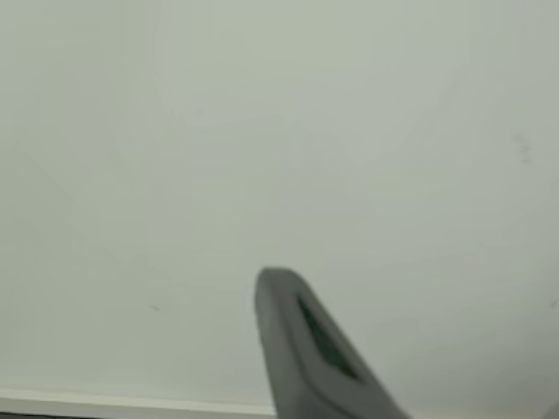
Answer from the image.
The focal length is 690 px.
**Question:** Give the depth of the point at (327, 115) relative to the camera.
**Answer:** 719 mm

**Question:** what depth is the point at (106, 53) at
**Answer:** 621 mm

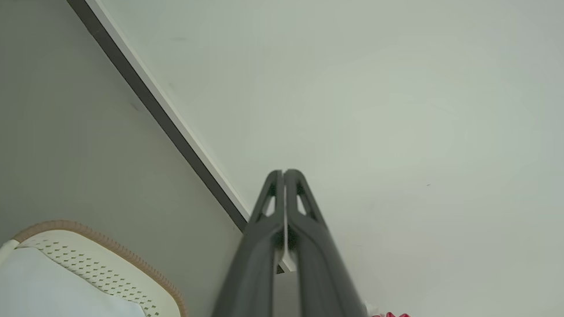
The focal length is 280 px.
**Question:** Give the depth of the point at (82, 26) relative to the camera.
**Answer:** 627 mm

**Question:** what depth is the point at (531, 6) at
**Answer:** 530 mm

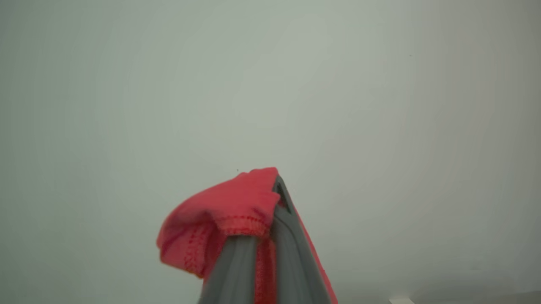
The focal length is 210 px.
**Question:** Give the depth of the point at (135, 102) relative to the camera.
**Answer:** 520 mm

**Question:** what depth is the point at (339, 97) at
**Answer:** 539 mm

